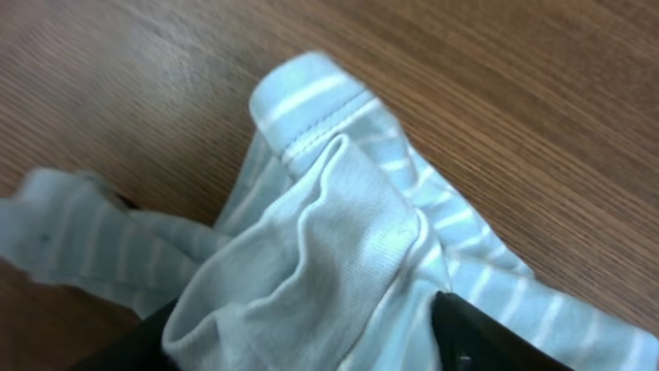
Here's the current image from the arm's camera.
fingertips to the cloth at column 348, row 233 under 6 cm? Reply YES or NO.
YES
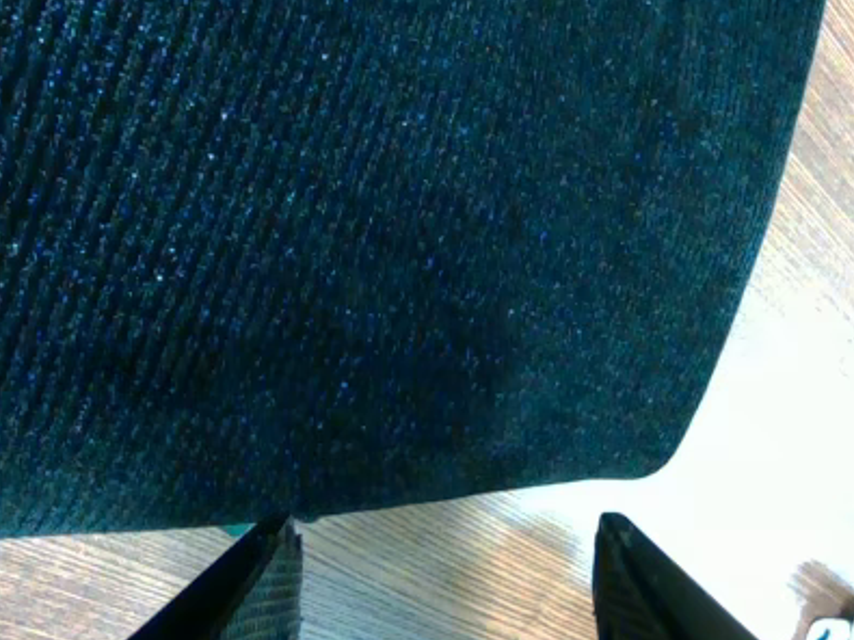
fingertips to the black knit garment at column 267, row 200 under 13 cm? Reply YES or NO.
YES
